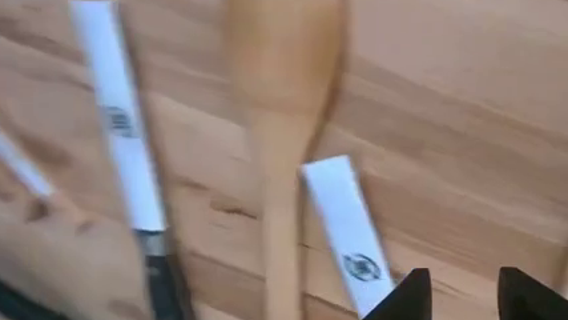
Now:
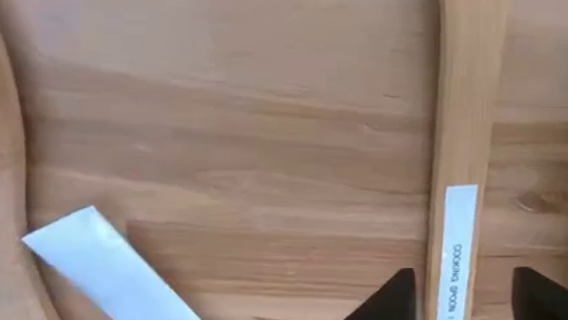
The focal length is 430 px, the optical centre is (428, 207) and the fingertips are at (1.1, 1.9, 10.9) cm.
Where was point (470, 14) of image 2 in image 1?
out of view
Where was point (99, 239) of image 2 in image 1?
[343, 178]
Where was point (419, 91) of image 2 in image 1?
out of view
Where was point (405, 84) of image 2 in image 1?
out of view
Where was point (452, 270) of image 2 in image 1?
out of view
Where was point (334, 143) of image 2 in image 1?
[518, 149]
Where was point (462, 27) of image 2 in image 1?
out of view
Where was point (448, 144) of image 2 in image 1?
out of view
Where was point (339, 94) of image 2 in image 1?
[533, 113]
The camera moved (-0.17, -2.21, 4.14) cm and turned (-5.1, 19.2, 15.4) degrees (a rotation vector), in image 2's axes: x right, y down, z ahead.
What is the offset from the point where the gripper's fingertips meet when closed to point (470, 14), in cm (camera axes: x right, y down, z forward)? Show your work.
Same point in image 1: out of view, so can't triangulate
Estimated depth ≈ 13.3 cm
Right of the camera = (x - centre x) · depth / focal length = (470 - 428) · 13.3 / 430 = 1.3 cm
Down from the camera = (y - centre y) · depth / focal length = (14 - 207) · 13.3 / 430 = -6.0 cm
From the fingertips = (right, down, depth) - fingertips = (1.3, -6.0, 13.3) - (1.1, 1.9, 10.9) = (0.2, -7.9, 2.4) cm
Between the fingers? no
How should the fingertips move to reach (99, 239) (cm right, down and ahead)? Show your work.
Same point in image 1: (343, 178)
Lens distortion: small
Corrected for the turn = (343, 178) rotated by (5.1, -19.2, -15.4) degrees = (165, 181)
Parallax in x = 165 - 99 = 66 px
Pixels from centre = 165 - 428 = -263 px
Depth = (focal length · move right - pixels from centre · move ahead) / parallax = (430 · (-0.17) - (-263) · 4.14) / 66 = (-73.1 - (-1088.82)) / 66 = 1015.72 / 66 = 15.4 cm
Right of the camera ≈ -12.0 cm
Down from the camera ≈ 1.1 cm
From the fingertips = (right, down, depth) - fingertips = (-12.0, 1.1, 15.4) - (1.1, 1.9, 10.9) = (-13.1, -0.8, 4.5) cm
Between the fingers? no
